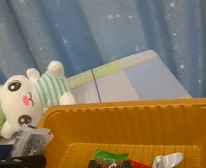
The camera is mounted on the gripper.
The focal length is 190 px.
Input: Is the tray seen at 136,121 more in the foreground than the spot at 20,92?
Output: Yes
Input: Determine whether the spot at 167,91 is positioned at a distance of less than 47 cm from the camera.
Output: Yes
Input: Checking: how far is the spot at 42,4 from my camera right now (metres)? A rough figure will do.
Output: About 0.52 m
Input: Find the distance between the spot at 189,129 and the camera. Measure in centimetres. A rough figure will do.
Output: About 23 cm
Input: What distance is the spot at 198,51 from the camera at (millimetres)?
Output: About 676 mm
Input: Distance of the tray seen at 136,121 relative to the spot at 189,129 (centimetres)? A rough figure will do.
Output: About 7 cm
